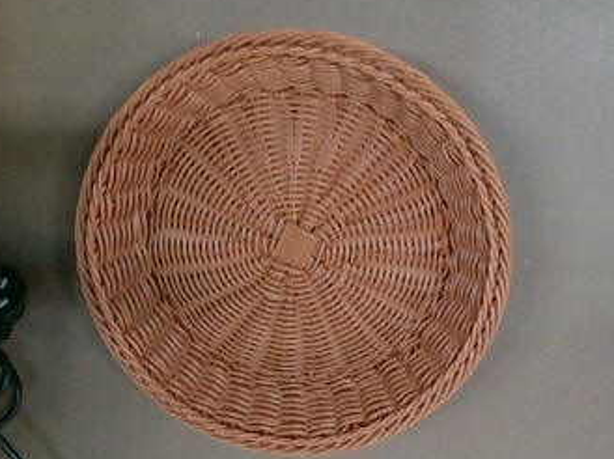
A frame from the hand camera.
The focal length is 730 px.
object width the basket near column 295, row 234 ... 29.0 cm.
